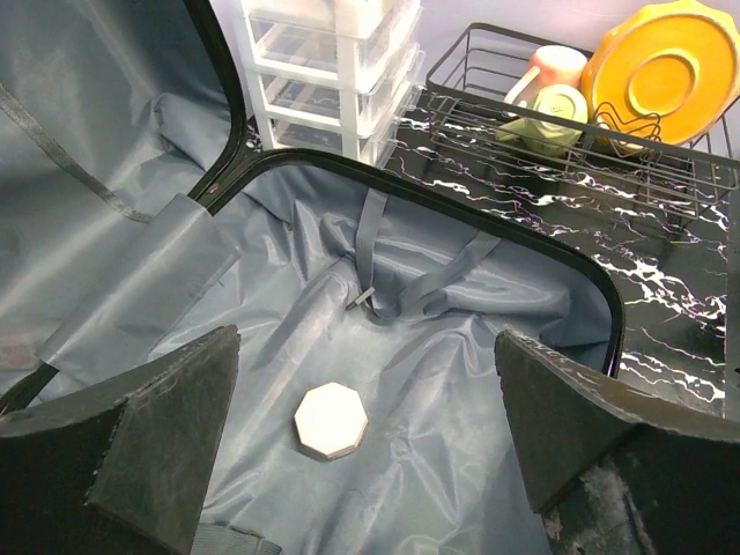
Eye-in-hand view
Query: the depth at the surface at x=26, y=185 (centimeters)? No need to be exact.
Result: roughly 37 centimetres
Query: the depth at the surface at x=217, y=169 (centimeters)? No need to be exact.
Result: roughly 49 centimetres
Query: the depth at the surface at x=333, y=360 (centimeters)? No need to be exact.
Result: roughly 47 centimetres
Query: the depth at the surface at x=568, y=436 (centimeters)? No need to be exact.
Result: roughly 10 centimetres
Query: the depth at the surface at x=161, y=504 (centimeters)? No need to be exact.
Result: roughly 10 centimetres
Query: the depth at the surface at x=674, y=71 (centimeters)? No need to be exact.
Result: roughly 59 centimetres
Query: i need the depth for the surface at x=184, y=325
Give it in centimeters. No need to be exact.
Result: roughly 46 centimetres
